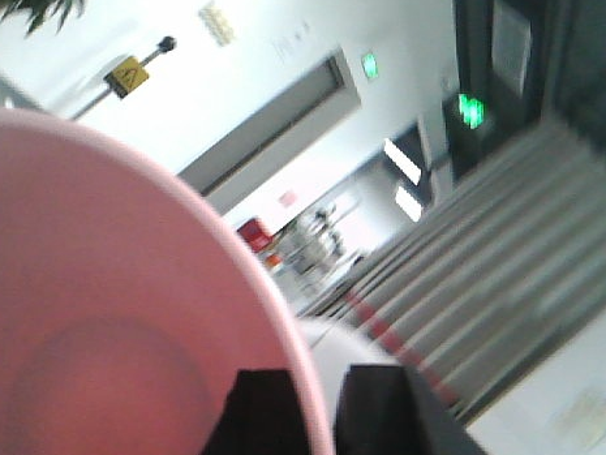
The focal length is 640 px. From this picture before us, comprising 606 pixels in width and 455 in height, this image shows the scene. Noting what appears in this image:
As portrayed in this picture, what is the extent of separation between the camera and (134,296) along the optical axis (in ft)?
0.500

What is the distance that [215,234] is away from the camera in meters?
0.108

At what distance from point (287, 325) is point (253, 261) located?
12 mm

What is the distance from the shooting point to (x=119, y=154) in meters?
0.112

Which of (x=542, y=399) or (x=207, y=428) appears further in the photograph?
(x=542, y=399)

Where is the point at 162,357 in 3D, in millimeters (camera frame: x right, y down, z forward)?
(-35, 32, 159)

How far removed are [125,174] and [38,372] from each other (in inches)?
2.66

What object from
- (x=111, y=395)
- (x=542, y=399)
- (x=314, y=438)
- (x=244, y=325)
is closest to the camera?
(x=314, y=438)

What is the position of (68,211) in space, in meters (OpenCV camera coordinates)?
(-0.049, -0.003, 0.136)

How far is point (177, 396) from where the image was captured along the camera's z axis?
159mm

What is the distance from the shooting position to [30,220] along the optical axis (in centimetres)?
13.8

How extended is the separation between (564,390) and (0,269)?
2.855m

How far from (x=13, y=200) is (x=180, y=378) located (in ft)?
0.191

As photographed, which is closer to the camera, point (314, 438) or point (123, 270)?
point (314, 438)

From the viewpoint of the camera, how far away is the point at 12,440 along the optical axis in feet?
0.522

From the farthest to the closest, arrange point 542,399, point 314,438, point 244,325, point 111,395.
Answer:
point 542,399, point 111,395, point 244,325, point 314,438

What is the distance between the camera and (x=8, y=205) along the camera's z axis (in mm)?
133

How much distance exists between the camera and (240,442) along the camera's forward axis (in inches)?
3.73

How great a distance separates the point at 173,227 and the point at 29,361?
0.201 ft

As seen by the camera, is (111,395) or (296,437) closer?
(296,437)

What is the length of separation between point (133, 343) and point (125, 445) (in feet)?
0.083

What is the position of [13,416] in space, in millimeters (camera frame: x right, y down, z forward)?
(-71, 47, 159)

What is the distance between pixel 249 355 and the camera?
0.461ft
